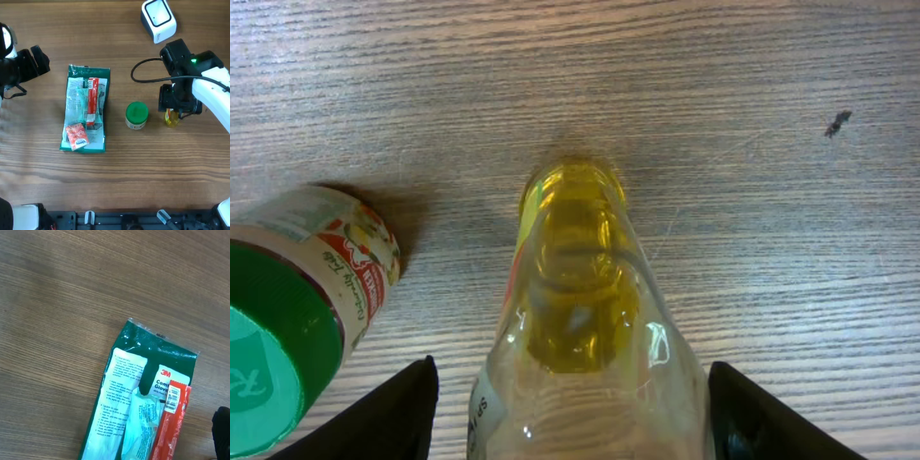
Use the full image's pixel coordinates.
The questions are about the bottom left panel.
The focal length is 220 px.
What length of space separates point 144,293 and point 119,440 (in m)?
0.212

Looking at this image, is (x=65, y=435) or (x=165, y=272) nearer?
(x=65, y=435)

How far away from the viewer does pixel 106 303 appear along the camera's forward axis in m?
0.315

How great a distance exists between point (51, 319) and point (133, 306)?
0.121 meters

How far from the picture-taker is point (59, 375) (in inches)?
11.28

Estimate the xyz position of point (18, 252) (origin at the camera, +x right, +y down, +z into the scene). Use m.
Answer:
(-0.126, -0.121, 0.276)

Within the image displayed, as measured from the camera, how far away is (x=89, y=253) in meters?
0.310

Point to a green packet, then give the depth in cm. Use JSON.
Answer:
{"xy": [142, 404], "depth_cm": 28.2}

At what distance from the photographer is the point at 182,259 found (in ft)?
1.195

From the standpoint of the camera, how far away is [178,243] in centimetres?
36.3

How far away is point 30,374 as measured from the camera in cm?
27.3

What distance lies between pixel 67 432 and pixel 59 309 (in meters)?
0.163

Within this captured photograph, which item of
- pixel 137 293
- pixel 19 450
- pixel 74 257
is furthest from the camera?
pixel 137 293

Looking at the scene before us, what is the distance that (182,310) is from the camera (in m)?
0.359

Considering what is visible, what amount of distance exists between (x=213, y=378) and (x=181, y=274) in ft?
0.580

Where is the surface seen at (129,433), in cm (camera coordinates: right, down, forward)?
(1.8, 11.4, 28.9)

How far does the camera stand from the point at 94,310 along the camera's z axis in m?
0.308

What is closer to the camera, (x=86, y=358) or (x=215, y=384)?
(x=86, y=358)
